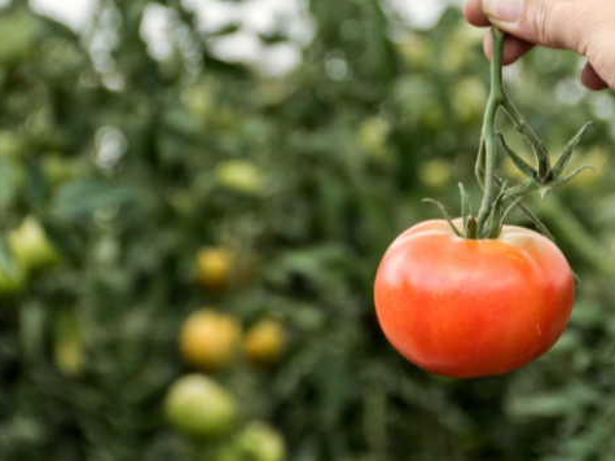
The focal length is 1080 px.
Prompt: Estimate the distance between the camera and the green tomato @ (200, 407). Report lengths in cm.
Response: about 92.3 centimetres

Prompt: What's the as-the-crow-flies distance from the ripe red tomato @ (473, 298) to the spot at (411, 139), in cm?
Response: about 42.0 centimetres

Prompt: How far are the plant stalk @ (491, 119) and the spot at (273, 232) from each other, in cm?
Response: about 64.1 centimetres

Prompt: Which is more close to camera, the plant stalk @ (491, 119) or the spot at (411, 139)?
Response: the plant stalk @ (491, 119)

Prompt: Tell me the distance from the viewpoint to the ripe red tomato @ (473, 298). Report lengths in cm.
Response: about 44.8 centimetres

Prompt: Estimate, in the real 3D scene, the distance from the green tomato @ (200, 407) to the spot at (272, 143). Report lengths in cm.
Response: about 24.2 centimetres

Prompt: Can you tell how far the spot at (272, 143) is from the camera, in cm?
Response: about 99.1 centimetres

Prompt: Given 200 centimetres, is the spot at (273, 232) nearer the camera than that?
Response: yes

